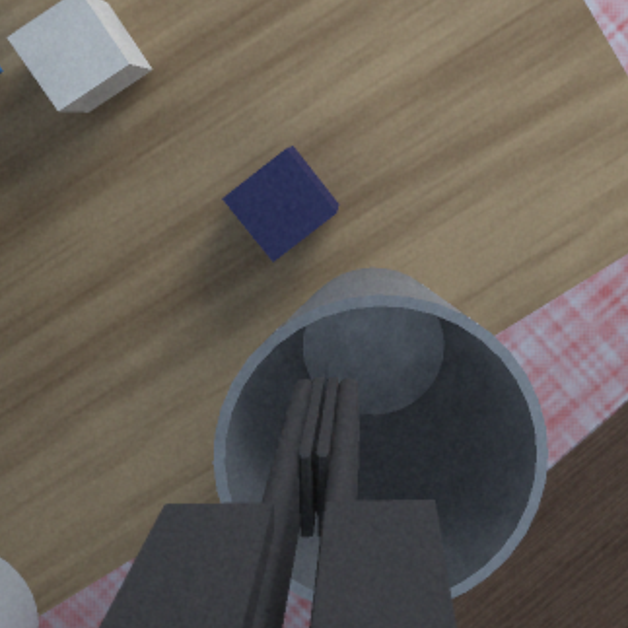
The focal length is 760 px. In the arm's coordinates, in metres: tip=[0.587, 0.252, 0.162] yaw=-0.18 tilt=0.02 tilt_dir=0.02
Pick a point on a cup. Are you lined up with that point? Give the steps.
Cup: pixel (409, 417)
Spot straight below the gripper: (339, 289)
Error right in the picture ≈ 0.026 m
Error up in the picture ≈ -0.054 m
Picture right, in the arm's axes = (cos(yaw), sin(yaw)) = (cos(-0.18), sin(-0.18)) = (0.984, -0.179)
Picture up, in the arm's axes = (-sin(yaw), cos(yaw)) = (0.179, 0.984)
Move = error right · picture right + error up · picture up = 0.026 · (0.984, -0.179) + (-0.054) · (0.179, 0.984) = (0.016, -0.058) m
New position = tip + move = (0.587, 0.252) + (0.016, -0.058) = (0.603, 0.194) m
Length of the move = √(0.016² + (-0.058)²) = 0.060 m
Lined up (within 0.02 m)? 0.060 ≥ 0.02, so no
